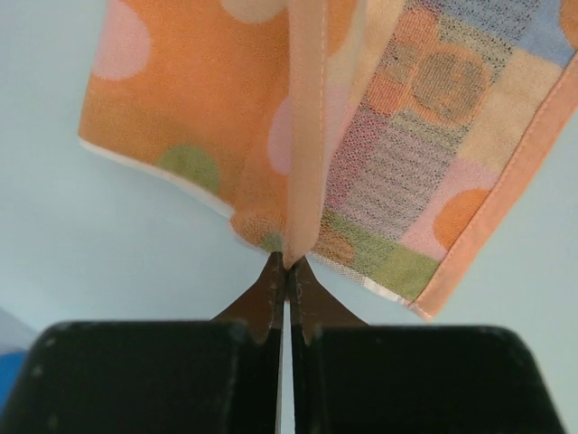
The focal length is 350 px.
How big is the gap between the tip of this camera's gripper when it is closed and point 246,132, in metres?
0.091

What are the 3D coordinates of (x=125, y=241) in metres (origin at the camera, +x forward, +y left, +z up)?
(0.251, 0.116, -0.018)

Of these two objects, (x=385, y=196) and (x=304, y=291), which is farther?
(x=385, y=196)

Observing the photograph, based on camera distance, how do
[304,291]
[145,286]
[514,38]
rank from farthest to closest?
[145,286] > [514,38] > [304,291]

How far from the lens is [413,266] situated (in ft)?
0.683

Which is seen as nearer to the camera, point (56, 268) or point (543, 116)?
point (543, 116)

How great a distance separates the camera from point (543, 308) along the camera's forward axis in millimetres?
200

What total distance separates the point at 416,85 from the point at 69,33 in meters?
0.217

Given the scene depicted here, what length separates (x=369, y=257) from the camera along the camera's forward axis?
0.213 meters

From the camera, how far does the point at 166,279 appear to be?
25.0 cm

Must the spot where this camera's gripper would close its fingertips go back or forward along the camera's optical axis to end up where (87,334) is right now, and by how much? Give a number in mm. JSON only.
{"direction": "back", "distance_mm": 116}

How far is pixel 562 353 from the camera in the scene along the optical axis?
20.3 centimetres

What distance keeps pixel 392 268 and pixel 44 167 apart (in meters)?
0.250

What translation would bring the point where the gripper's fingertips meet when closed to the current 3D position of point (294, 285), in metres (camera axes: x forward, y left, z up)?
(-0.043, -0.004, -0.003)

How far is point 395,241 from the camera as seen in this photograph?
0.207 meters

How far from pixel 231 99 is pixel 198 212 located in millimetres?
76

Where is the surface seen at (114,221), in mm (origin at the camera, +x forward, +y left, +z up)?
(249, 122, -4)

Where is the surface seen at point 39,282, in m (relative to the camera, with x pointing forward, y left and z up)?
(0.277, 0.196, -0.053)

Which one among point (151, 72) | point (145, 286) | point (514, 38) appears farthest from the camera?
point (145, 286)

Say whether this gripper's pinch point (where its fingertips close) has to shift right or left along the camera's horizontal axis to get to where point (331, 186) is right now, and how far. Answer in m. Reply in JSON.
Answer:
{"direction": "right", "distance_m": 0.028}

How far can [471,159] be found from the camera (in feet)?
0.620

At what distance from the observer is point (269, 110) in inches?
7.89

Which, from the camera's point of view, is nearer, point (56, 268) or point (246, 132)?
point (246, 132)

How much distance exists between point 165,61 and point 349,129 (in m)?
0.113

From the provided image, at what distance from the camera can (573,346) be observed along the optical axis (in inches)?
7.92

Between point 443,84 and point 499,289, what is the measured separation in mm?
121

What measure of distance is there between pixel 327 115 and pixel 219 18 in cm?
8.0
